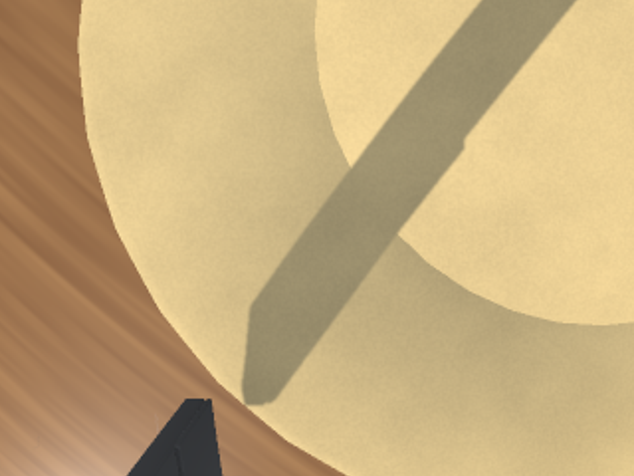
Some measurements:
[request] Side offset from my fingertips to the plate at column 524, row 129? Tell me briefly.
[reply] 1.9 centimeters right.
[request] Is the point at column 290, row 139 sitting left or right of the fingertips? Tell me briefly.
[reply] Left, no doubt.
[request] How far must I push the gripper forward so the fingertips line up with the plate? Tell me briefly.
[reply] Roughly 1.8 centimeters ahead of the tips.
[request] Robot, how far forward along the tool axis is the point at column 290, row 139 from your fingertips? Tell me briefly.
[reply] 1.5 centimeters.
